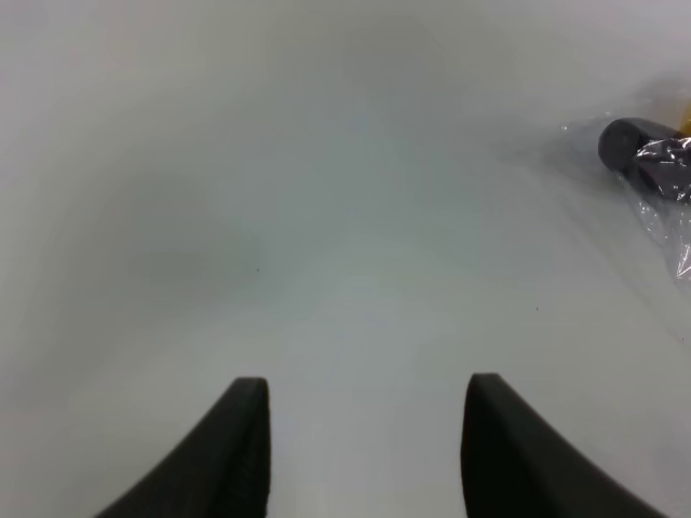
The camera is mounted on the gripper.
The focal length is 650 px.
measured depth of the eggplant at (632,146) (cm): 45
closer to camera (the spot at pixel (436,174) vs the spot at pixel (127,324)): spot at pixel (127,324)
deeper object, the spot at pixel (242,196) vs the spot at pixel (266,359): spot at pixel (242,196)
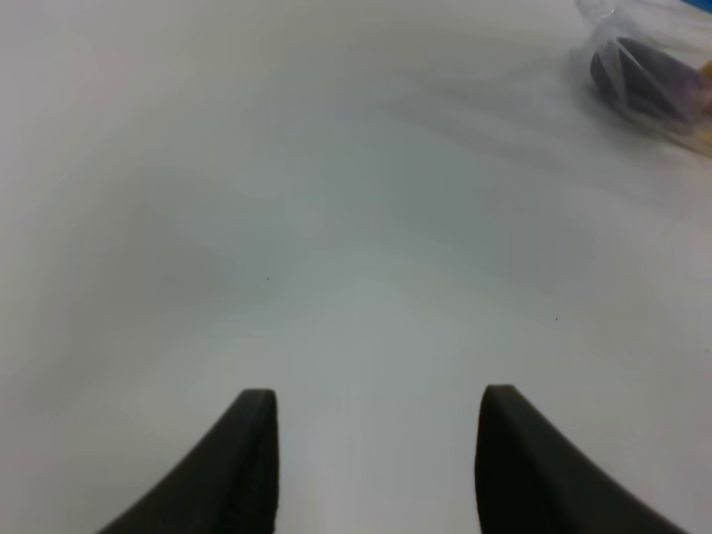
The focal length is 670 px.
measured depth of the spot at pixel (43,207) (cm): 43
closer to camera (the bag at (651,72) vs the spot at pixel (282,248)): spot at pixel (282,248)
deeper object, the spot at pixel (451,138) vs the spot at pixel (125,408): spot at pixel (451,138)
